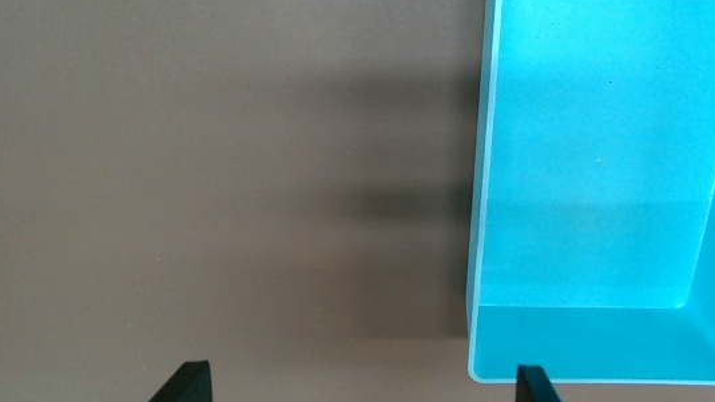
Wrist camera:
fingertips to the blue box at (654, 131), forward component along the gripper's pointing direction only?
=> Estimated 296 mm.
which way to nudge the arm for the blue box, left or right
=> The answer is right.
To center the gripper's aim on the blue box, which vertical direction in the camera picture?
=> Go up to aim at the blue box.
